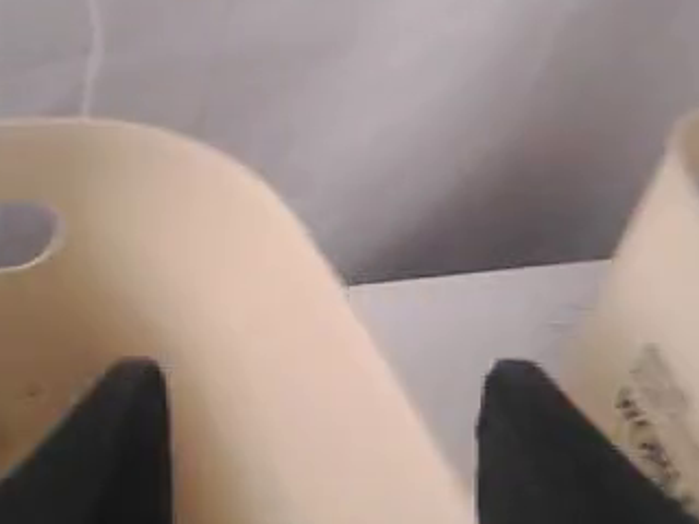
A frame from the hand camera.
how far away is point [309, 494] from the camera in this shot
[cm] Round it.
Roughly 28 centimetres from the viewpoint.
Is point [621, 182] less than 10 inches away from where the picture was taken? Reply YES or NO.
NO.
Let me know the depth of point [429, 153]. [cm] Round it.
I'd say 53 centimetres.
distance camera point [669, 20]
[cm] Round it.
Its depth is about 52 centimetres.
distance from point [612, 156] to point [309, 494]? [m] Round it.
They're about 0.36 metres apart.
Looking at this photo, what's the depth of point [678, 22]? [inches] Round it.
Depth: 21 inches.
